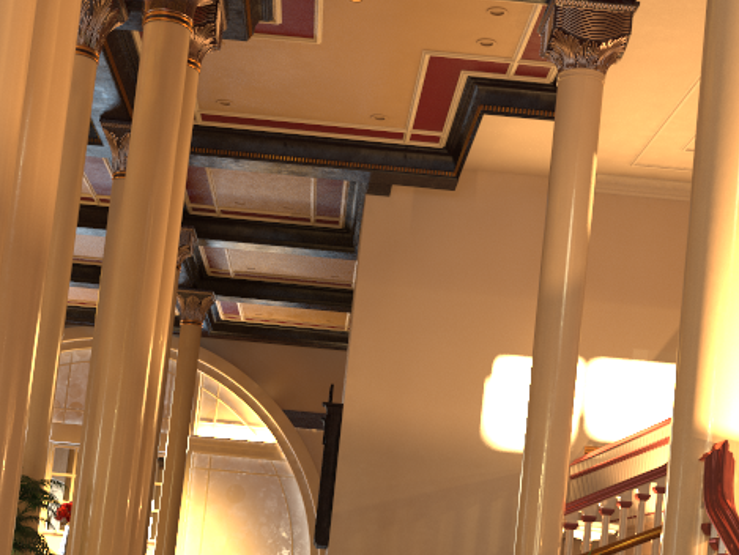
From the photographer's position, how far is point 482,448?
15.8 m

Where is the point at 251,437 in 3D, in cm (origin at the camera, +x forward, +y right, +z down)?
(2675, -225, 315)

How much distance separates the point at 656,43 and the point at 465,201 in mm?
4259

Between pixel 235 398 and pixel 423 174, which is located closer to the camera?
pixel 423 174

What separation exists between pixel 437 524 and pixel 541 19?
653 centimetres

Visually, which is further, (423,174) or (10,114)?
(423,174)

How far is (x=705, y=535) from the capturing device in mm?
5799

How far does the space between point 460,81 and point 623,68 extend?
1.51 meters

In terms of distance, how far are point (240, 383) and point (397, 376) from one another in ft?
37.0

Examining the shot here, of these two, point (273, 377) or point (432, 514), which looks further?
point (273, 377)

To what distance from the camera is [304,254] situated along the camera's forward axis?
19.5 m

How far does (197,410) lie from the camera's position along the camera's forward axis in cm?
2679

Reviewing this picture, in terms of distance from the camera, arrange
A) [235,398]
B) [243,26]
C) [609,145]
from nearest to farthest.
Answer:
1. [243,26]
2. [609,145]
3. [235,398]

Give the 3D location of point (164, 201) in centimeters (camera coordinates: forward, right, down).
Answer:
(1018, -151, -55)

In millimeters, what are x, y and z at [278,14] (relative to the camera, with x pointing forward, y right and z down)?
(12269, -820, -2245)

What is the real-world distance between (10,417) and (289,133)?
9.74 meters

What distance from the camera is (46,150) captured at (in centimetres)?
610

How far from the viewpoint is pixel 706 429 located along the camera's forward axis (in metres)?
5.91

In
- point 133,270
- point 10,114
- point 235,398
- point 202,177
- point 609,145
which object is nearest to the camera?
point 10,114

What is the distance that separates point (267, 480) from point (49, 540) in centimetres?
440

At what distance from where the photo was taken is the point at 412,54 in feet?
42.5

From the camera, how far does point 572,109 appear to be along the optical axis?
10733mm

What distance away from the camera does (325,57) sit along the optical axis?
43.3 feet
